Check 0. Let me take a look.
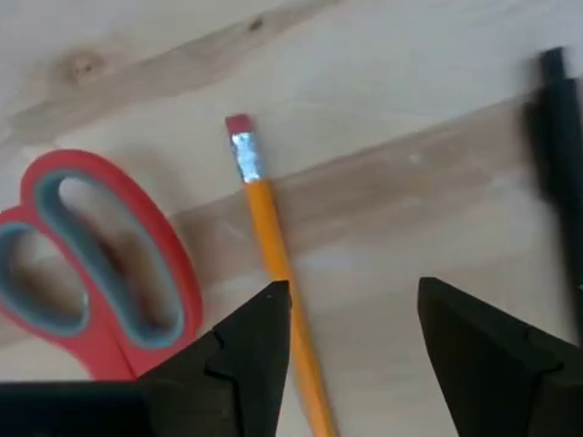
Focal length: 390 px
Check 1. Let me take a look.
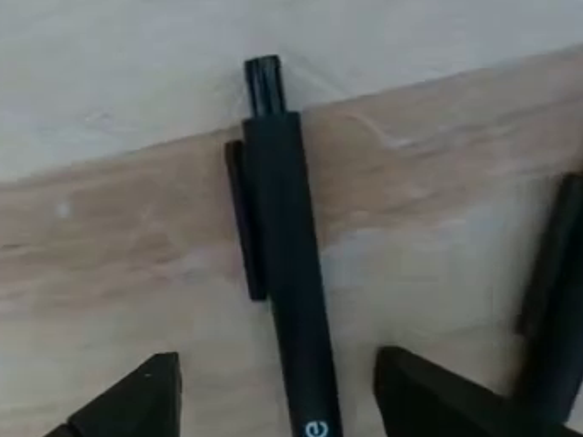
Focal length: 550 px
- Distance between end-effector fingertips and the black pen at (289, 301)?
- about 3.0cm
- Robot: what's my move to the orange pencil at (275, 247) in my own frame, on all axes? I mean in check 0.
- 2.3cm to the left / 0.6cm up / 1.6cm forward
